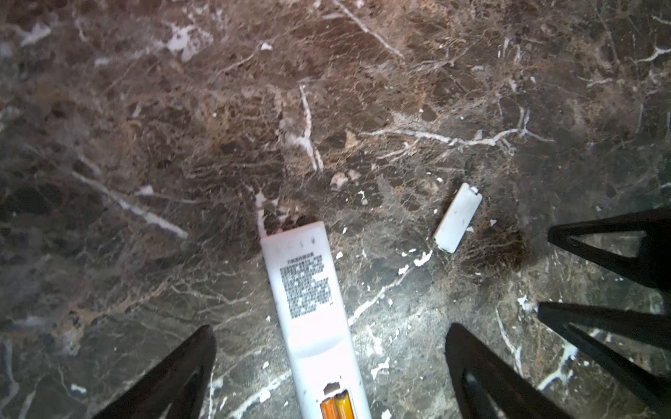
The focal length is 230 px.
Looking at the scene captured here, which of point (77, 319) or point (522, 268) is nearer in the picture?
point (77, 319)

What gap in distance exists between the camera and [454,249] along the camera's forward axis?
220mm

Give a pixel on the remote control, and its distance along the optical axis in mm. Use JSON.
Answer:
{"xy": [308, 308], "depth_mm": 170}

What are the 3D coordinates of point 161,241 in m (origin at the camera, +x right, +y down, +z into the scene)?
(-0.120, 0.027, 0.170)

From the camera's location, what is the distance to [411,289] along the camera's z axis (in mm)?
210

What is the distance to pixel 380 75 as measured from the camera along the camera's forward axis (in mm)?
221

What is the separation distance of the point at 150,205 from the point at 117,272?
1.85 inches

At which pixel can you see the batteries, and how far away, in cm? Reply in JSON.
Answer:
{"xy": [336, 404], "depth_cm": 16.7}

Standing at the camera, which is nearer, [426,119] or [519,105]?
[426,119]

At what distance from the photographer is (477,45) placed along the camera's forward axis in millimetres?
250

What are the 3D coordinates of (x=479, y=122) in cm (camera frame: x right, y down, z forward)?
(15.6, -7.7, 24.2)

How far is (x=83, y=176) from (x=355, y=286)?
0.697ft

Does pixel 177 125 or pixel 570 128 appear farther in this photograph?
pixel 570 128

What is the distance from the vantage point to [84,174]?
162 millimetres

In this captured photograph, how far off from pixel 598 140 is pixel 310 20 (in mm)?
353

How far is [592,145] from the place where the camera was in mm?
276

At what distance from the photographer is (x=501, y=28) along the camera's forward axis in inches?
10.22

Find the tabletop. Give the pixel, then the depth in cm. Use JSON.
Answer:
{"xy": [145, 108], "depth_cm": 17.4}

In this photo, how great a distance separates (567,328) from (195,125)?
299 mm

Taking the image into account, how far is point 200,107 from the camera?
183 millimetres
